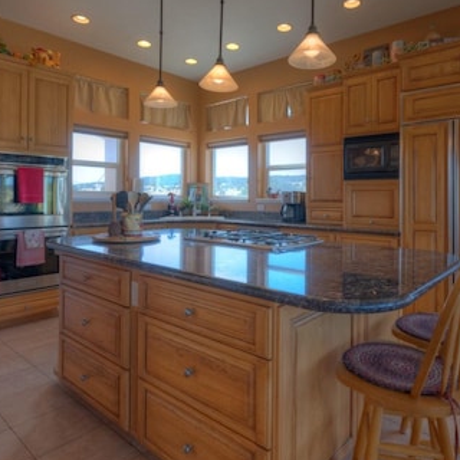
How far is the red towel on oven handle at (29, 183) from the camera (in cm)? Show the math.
Opposite edges: (29, 166), (29, 204)
Real size ≈ 34.6 cm
Apparent size = 204 − 166 = 38 px
Focal length ≈ 360 px
Distance = focal length × real size / apparent size = 360 × 34.6 / 38 = 327.8 cm
